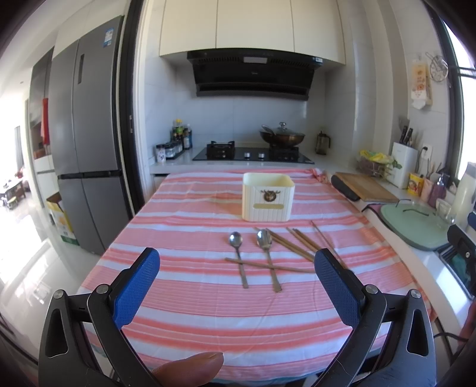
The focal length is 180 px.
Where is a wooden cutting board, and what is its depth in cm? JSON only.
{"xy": [364, 186], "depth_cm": 68.3}
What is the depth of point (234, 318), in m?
0.28
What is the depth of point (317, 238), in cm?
50.2
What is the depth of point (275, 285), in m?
0.36
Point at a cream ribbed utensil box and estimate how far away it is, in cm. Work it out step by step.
Location: (268, 194)
Edges: (242, 196), (292, 198)
Apparent size = √((292 - 242)² + (198 - 196)²) = 50 px
Real size ≈ 15.6 cm
Depth = focal length · real size / apparent size = 180 · 15.6 / 50 = 56.2 cm
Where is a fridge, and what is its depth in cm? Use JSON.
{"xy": [100, 191], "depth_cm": 100.8}
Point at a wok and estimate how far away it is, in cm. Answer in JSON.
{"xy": [283, 137], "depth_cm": 107.8}
